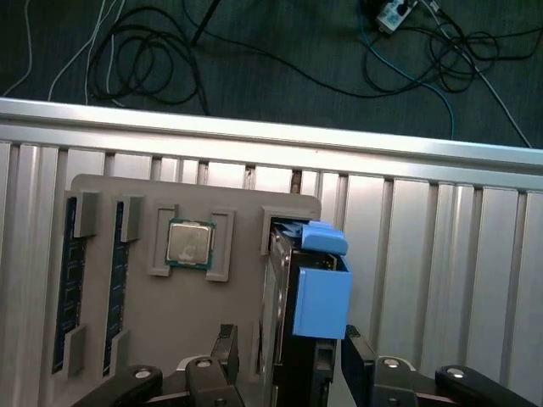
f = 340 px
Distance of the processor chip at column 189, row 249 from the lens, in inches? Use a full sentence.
From the viewpoint of this photo, the processor chip at column 189, row 249 is 10.5 inches away.

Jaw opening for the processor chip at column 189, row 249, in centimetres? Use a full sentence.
The width across the processor chip at column 189, row 249 works out to 3.5 centimetres.

